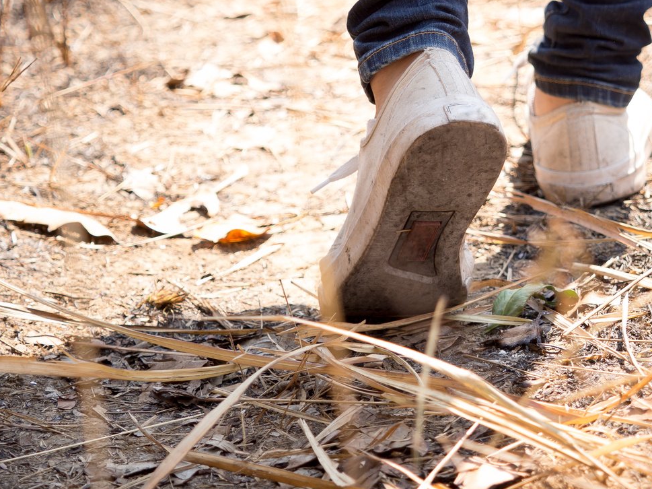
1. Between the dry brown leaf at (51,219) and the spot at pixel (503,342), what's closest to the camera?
the spot at pixel (503,342)
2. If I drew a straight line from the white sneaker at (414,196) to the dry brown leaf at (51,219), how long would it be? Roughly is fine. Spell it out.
forty-six centimetres
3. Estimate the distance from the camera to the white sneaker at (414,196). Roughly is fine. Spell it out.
ninety-five centimetres
